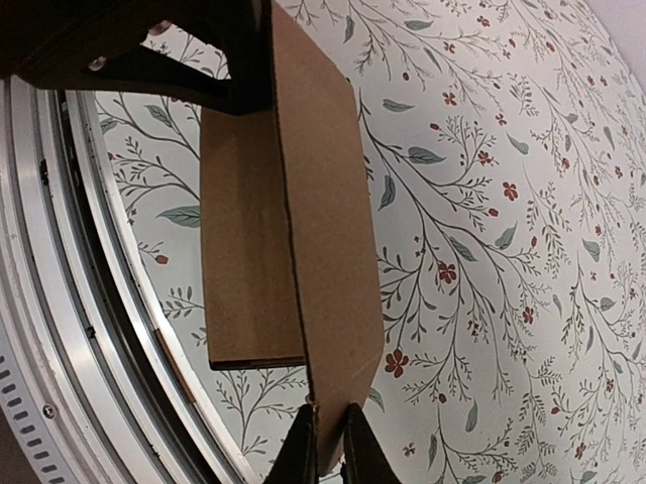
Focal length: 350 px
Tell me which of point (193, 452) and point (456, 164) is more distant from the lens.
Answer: point (456, 164)
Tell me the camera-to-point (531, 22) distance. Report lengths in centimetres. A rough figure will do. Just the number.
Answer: 31
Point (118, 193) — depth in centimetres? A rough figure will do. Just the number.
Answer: 20
